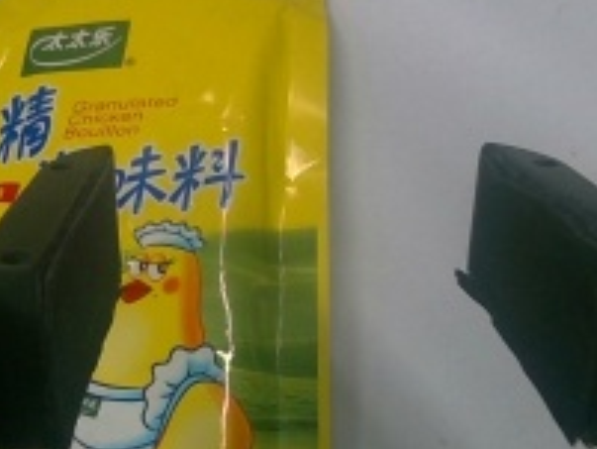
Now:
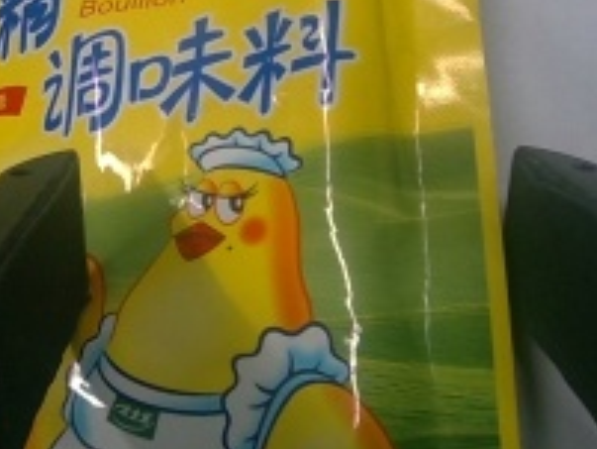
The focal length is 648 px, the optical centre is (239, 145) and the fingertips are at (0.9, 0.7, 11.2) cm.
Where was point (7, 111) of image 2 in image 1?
[4, 200]
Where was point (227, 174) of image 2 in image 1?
[157, 249]
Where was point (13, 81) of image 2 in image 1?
[9, 179]
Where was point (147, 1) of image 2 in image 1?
[111, 131]
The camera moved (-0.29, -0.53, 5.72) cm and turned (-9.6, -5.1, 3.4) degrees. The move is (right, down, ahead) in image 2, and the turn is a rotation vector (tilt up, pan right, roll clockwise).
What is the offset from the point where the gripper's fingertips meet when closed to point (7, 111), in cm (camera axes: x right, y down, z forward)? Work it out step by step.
Same point in image 1: (4, 200)
Lens distortion: small
Corrected for the turn = (4, 200) rotated by (9.6, 5.1, -3.4) degrees = (68, 103)
Parallax in x = 68 - 7 = 61 px
Pixels from centre = 68 - 239 = -171 px
Depth = (focal length · move right - pixels from centre · move ahead) / parallax = (648 · (-0.29) - (-171) · 5.72) / 61 = (-187.92 - (-978.12)) / 61 = 790.2 / 61 = 13.0 cm
Right of the camera = (x - centre x) · depth / focal length = (7 - 239) · 13.0 / 648 = -4.7 cm
Down from the camera = (y - centre y) · depth / focal length = (111 - 145) · 13.0 / 648 = -0.7 cm
From the fingertips = (right, down, depth) - fingertips = (-4.7, -0.7, 13.0) - (0.9, 0.7, 11.2) = (-5.6, -1.4, 1.8) cm
Between the fingers? no
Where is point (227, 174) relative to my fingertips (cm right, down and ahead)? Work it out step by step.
Same point in image 1: (157, 249)
Lens distortion: small
Corrected for the turn = (157, 249) rotated by (9.6, 5.1, -3.4) degrees = (219, 142)
Parallax in y = 142 - 174 = -32 px
Pixels from centre = 142 - 145 = -3 px
Depth = (focal length · move down - pixels from centre · move ahead) / parallax = (648 · (-0.53) - (-3) · 5.72) / (-32) = (-343.44 - (-17.16)) / (-32) = -326.28 / (-32) = 10.2 cm
Right of the camera = (x - centre x) · depth / focal length = (227 - 239) · 10.2 / 648 = -0.2 cm
Down from the camera = (y - centre y) · depth / focal length = (174 - 145) · 10.2 / 648 = 0.5 cm
From the fingertips = (right, down, depth) - fingertips = (-0.2, 0.5, 10.2) - (0.9, 0.7, 11.2) = (-1.1, -0.2, -1.0) cm
Between the fingers? yes
